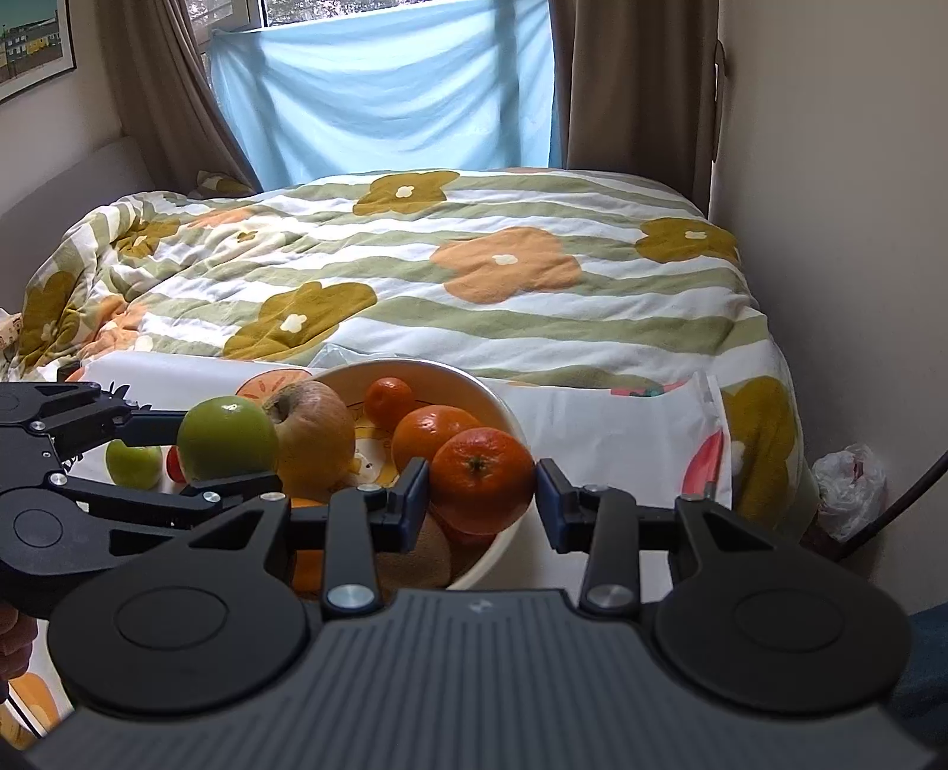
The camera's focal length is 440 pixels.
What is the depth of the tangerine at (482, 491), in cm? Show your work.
Physical span ~ 3.4 cm
Edges: (482, 427), (482, 535)
Apparent span = 535 - 427 = 108 px
Distance from the camera = focal length * physical span / apparent span = 440 * 3.4 / 108 = 13.9 cm
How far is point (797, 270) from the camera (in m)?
0.767
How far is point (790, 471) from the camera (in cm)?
46.5
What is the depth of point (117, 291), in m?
0.914
